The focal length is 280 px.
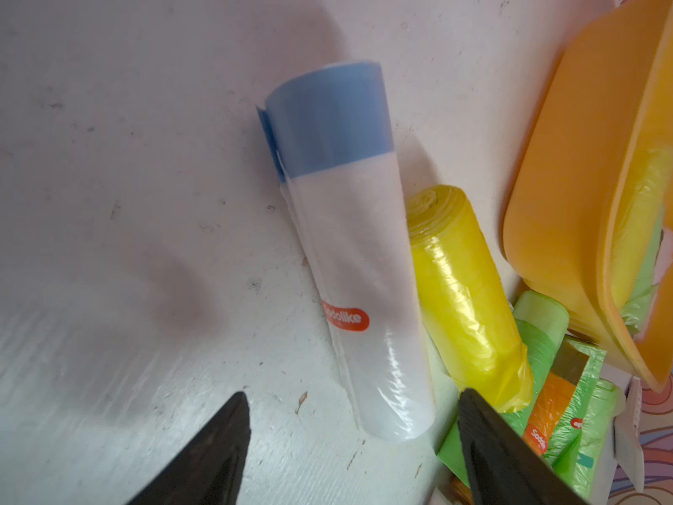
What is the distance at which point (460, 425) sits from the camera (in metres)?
0.089

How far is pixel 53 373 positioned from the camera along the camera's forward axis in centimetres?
9.5

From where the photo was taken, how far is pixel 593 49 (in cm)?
19.1

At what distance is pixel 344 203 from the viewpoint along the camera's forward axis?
0.098 metres

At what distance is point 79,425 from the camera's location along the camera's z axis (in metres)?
0.101

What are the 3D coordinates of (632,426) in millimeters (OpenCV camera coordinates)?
(516, 283, 467)

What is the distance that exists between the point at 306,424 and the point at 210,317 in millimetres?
75

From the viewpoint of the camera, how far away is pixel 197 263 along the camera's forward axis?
4.40 inches

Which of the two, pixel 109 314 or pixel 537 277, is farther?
pixel 537 277

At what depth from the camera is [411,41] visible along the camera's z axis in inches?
5.85

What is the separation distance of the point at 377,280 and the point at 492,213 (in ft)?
0.487

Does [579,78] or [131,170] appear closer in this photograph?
[131,170]

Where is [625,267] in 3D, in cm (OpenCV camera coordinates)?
(27.8, 1.3, 25.6)

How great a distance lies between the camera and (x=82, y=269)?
0.095 m

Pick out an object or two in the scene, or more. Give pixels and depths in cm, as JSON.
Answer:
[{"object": "yellow roll", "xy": [462, 288], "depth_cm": 13.5}, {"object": "table", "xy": [77, 175], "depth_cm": 9.1}]

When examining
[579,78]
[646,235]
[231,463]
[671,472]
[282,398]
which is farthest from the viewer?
[671,472]

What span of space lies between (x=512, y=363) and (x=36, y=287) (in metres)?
0.208

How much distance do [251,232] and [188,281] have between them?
0.029m
